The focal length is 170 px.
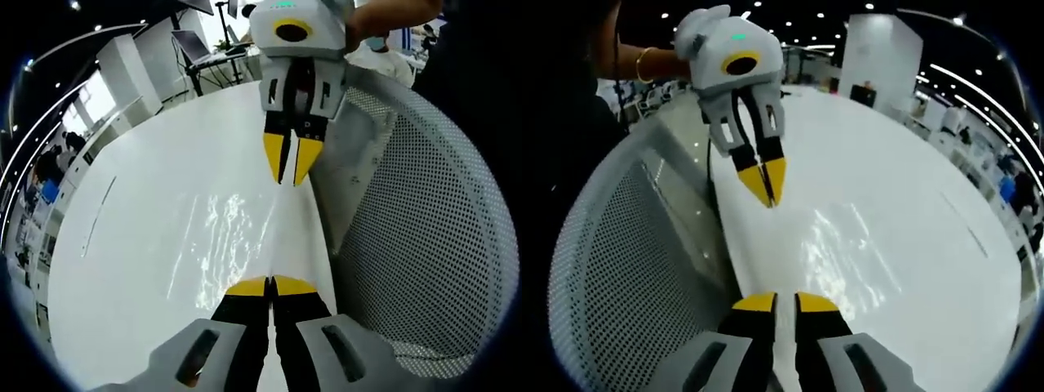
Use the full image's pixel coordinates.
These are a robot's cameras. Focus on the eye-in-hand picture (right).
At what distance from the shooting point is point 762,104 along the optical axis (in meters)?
0.142

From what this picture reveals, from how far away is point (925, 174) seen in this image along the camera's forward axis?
1.399 ft

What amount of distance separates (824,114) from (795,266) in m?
0.697

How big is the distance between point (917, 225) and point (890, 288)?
16.3 cm

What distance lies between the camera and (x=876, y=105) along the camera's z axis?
1.911 metres

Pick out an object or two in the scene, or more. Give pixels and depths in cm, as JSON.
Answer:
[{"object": "bag", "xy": [848, 253], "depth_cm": 22.2}]

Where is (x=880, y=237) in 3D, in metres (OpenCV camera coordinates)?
(0.155, 0.048, 0.244)

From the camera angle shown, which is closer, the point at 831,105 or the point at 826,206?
the point at 826,206

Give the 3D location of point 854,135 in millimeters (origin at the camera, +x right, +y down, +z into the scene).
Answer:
(249, -258, 535)

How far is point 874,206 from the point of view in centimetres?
29.3

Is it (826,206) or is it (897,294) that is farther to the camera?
(826,206)

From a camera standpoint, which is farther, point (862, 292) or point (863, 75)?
point (863, 75)

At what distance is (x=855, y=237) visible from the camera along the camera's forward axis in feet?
0.792

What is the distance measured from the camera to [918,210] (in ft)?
0.980

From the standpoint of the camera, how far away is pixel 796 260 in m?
0.211

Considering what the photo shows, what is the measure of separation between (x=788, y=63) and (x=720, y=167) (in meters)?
4.826

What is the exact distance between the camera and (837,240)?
237 millimetres

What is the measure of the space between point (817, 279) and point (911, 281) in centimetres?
15.3
